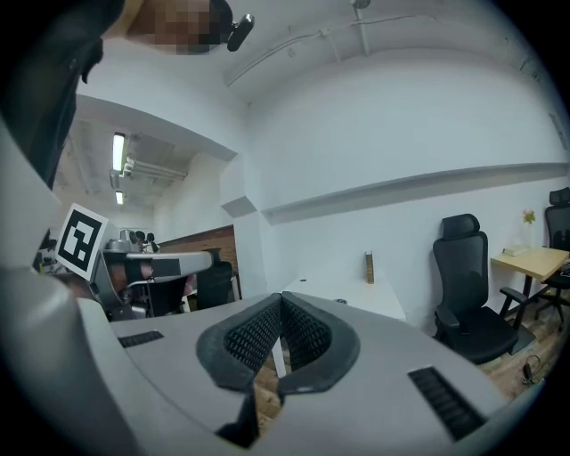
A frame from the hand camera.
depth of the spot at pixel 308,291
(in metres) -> 0.916
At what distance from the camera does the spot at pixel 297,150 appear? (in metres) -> 1.167
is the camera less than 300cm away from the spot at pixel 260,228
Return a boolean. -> True
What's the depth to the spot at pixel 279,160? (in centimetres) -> 125.7
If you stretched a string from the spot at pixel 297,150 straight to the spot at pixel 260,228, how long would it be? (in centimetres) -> 82.4
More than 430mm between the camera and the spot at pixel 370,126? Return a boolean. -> True
